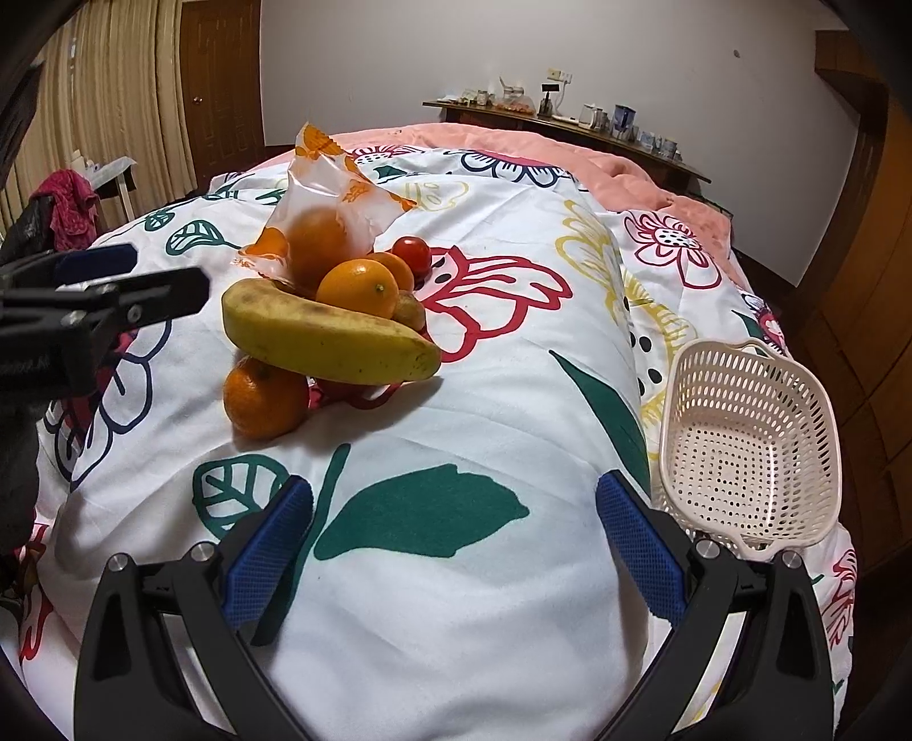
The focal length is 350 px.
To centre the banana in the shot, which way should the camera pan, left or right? left
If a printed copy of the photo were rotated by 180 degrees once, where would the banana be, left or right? right
